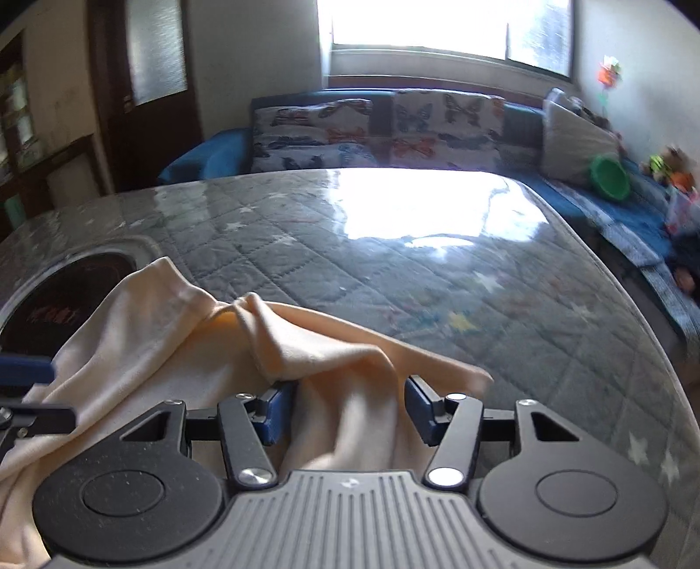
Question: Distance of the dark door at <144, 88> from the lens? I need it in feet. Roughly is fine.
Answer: ~5 feet

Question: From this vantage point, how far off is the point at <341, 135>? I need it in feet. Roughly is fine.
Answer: ~5 feet

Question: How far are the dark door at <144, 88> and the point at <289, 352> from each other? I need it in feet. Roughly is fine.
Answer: ~9 feet

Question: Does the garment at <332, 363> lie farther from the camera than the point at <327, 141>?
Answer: no

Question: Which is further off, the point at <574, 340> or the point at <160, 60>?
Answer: the point at <160, 60>

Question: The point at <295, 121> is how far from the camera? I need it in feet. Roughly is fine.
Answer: ~5 feet

